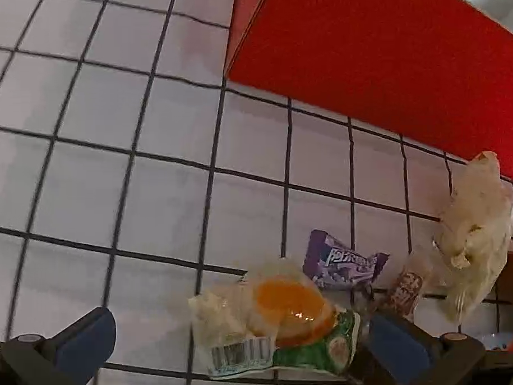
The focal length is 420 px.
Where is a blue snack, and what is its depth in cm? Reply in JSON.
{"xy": [330, 264], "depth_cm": 19.2}
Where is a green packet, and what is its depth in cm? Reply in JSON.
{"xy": [327, 356], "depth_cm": 14.8}
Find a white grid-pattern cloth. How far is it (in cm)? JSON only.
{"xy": [28, 142], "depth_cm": 17.3}
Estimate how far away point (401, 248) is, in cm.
21.8
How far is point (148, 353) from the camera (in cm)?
16.1
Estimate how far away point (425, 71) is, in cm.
18.3
